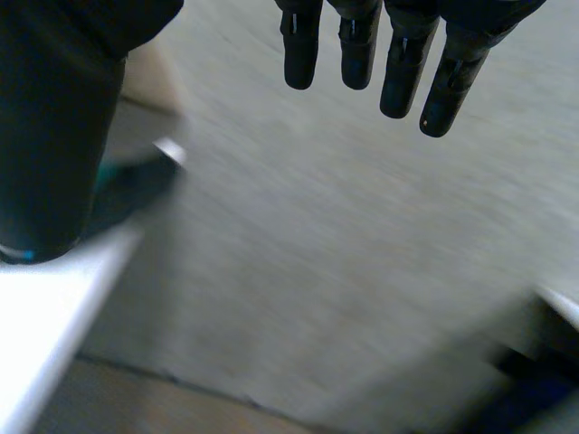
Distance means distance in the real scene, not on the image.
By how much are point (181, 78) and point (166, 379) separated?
0.824m

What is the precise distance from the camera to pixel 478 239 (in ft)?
2.777

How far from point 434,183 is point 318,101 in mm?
315

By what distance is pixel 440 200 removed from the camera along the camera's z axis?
0.793 metres

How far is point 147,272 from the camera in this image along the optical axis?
32.94 inches

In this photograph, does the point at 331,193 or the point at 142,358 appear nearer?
the point at 331,193

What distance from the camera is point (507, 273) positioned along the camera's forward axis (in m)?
0.899

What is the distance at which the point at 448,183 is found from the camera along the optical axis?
0.776m

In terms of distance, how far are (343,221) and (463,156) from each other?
288mm

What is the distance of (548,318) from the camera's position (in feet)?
3.216

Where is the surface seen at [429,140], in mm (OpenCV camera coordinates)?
(291, -150, 725)

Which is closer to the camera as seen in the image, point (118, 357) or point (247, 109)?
point (247, 109)

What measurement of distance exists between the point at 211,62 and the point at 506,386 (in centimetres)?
120.6

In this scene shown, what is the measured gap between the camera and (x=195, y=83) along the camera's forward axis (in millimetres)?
652

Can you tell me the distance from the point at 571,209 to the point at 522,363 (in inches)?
20.37

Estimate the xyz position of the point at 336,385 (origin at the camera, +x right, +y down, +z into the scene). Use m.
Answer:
(0.149, 0.516, 1.067)

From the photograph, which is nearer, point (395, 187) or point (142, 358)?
point (395, 187)

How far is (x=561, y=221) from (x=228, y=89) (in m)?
0.817

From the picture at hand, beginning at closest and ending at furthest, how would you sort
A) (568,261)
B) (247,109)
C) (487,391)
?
(247,109) → (568,261) → (487,391)

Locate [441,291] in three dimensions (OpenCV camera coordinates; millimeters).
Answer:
(399, 200, 916)

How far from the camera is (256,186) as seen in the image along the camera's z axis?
2.473ft

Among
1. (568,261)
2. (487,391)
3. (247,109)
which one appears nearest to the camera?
(247,109)

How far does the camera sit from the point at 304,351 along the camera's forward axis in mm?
989
